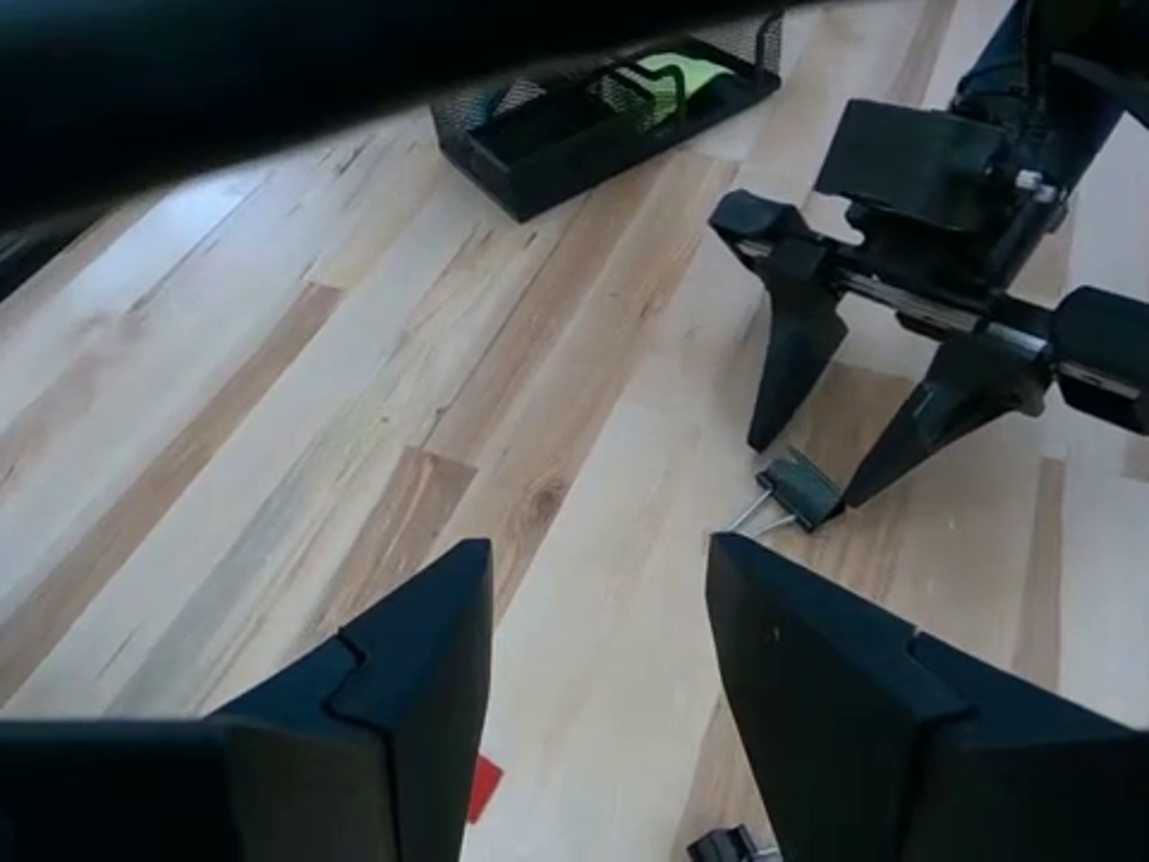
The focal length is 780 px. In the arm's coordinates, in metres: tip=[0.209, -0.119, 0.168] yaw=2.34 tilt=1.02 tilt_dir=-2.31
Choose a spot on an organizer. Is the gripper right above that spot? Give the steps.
Organizer: pixel (542, 132)
Spot straight below the gripper: (629, 844)
Error right in the picture ≈ -0.023 m
Error up in the picture ≈ 0.401 m
Picture right, in the arm's axes = (cos(yaw), sin(yaw)) = (cos(2.34), sin(2.34)) = (-0.696, 0.718)
Picture up, in the arm's axes = (-sin(yaw), cos(yaw)) = (-0.718, -0.696)
Move = error right × picture right + error up × picture up = -0.023 × (-0.696, 0.718) + 0.401 × (-0.718, -0.696) = (-0.272, -0.296) m
Goal = tip + move = (0.209, -0.119) + (-0.272, -0.296) = (-0.063, -0.415) m
Distance to move = √((-0.272)² + (-0.296)²) = 0.402 m
Lined up (within 0.02 m)? 0.402 ≥ 0.02, so no
